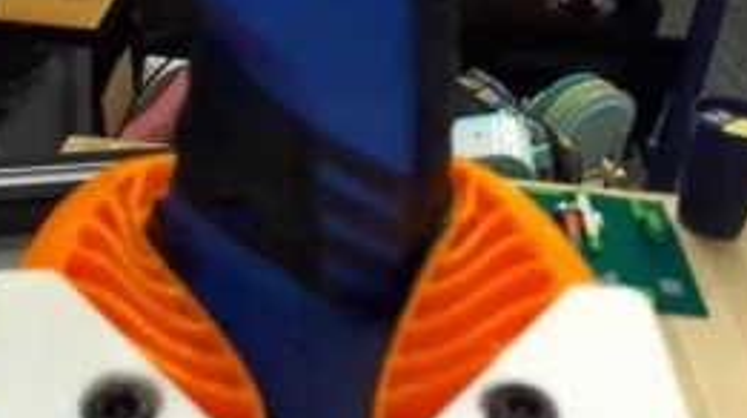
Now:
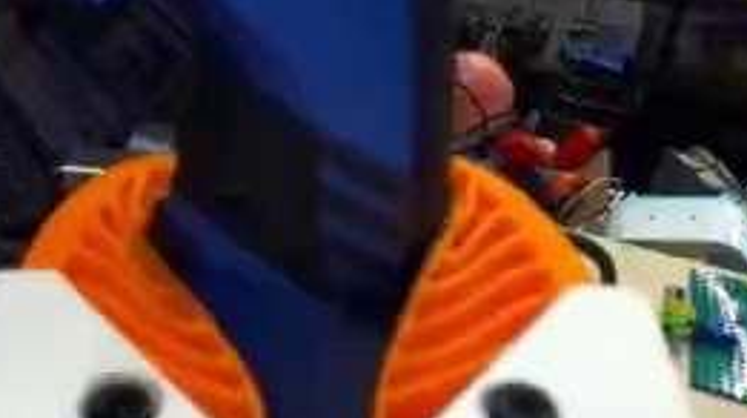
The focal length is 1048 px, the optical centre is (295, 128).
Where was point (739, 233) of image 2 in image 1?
[519, 143]
